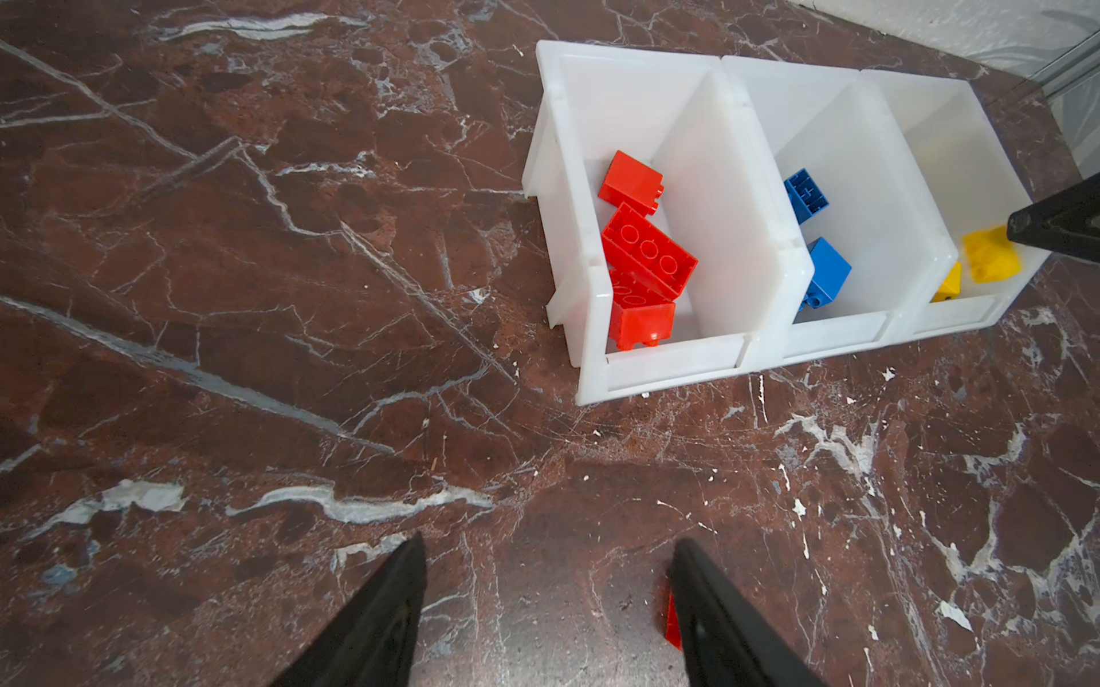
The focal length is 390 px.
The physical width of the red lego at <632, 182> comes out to 4.1 centimetres.
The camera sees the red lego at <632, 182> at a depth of 27.9 centimetres.
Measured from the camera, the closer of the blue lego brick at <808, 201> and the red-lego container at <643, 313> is the red-lego container.
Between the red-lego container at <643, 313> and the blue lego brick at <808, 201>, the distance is 19.0 centimetres.
